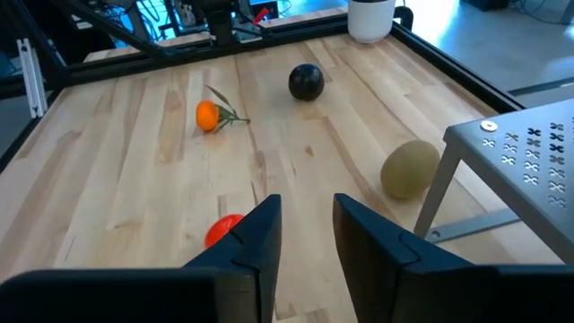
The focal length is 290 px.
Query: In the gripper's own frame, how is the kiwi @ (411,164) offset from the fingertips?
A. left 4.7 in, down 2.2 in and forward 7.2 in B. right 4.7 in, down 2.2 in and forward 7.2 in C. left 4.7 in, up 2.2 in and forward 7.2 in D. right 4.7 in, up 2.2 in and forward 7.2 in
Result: B
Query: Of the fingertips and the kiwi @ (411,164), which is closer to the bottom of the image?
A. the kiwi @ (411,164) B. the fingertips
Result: B
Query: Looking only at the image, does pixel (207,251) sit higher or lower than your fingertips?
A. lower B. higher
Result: A
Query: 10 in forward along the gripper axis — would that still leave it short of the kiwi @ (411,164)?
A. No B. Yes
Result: A
